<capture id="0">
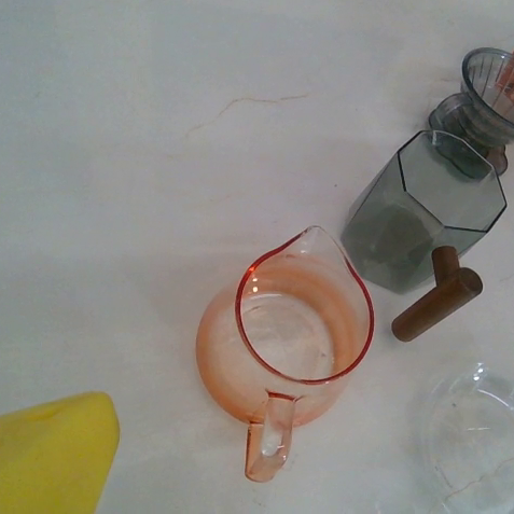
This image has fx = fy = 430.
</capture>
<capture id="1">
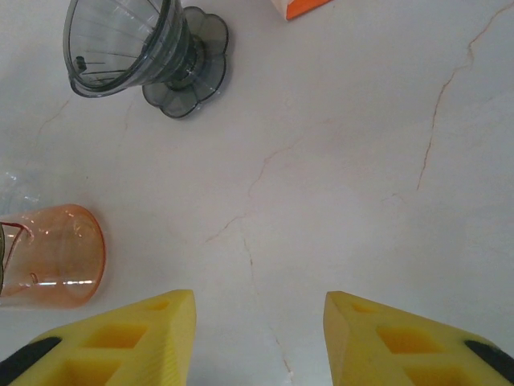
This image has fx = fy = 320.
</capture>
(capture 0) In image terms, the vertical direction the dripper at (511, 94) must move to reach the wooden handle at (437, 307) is down.
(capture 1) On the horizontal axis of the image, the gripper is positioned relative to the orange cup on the right.
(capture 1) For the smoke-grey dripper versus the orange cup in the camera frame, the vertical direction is up.
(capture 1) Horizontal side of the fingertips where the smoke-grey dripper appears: left
